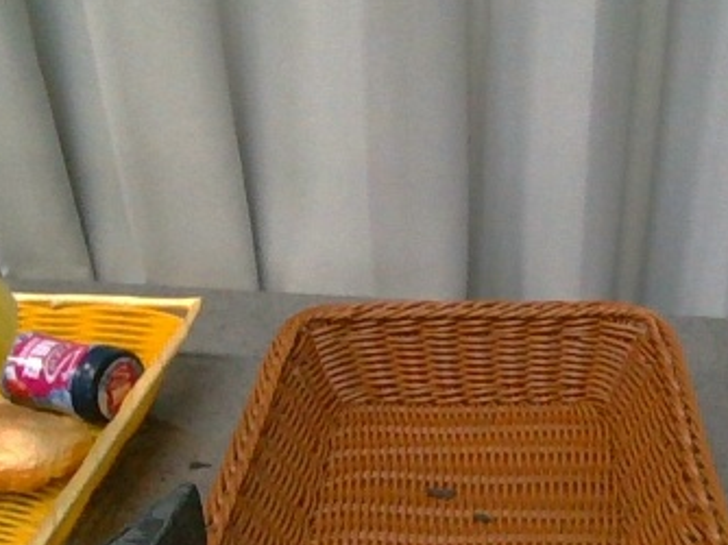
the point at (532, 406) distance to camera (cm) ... 54.7
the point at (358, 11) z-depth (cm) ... 59.9
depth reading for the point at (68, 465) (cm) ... 51.3
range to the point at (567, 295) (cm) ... 68.3
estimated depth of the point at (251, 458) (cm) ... 44.5
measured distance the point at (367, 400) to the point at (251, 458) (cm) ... 13.4
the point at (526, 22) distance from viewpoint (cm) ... 60.4
